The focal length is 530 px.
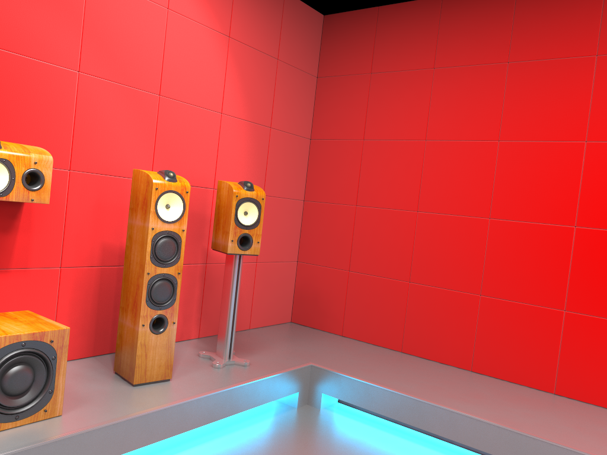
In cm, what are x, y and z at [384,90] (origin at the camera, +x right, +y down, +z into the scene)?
(60, -101, 387)

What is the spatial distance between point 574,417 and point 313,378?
1.42m

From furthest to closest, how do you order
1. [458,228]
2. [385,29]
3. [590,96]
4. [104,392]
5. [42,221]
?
1. [385,29]
2. [458,228]
3. [590,96]
4. [42,221]
5. [104,392]

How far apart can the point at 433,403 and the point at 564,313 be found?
103 centimetres

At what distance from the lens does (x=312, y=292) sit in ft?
13.8

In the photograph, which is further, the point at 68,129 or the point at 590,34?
the point at 590,34

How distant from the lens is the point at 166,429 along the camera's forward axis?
2334mm

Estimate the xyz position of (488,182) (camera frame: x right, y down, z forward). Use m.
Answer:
(1.19, -0.29, 3.39)

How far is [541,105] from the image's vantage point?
127 inches

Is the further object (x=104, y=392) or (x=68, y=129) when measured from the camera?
(x=68, y=129)

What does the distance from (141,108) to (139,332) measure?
1.27 metres

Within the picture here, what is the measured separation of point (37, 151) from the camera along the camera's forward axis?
2.34m

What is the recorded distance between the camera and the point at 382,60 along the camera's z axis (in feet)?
12.8

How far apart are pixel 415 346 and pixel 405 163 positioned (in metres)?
1.28

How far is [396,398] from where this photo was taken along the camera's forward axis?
9.36 feet

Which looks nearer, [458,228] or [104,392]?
[104,392]

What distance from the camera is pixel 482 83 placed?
344 centimetres

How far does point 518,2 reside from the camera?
3319mm

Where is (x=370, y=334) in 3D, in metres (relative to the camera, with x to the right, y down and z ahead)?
(0.49, 0.79, 3.87)

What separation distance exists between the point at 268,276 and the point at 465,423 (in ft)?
6.11

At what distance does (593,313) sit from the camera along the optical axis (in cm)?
301

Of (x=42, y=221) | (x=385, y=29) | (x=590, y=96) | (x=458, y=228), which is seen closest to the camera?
(x=42, y=221)

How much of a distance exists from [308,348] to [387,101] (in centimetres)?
186
